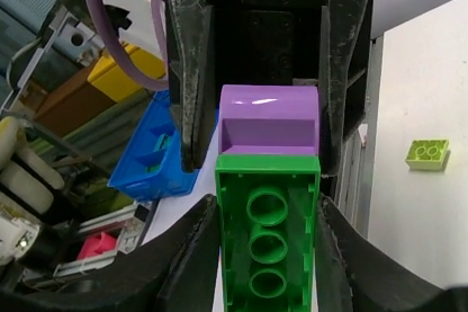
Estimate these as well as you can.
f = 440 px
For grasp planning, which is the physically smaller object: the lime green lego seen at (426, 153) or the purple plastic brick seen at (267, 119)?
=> The purple plastic brick.
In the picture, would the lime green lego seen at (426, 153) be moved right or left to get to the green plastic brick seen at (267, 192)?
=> Left.
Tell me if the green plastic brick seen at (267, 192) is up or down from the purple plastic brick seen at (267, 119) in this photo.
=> Down.
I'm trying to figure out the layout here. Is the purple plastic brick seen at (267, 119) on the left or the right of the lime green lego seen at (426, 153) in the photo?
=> Left.
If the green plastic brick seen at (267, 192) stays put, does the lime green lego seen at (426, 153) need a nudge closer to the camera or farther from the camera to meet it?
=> Closer.
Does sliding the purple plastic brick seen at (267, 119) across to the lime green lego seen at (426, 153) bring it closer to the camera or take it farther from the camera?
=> Farther.
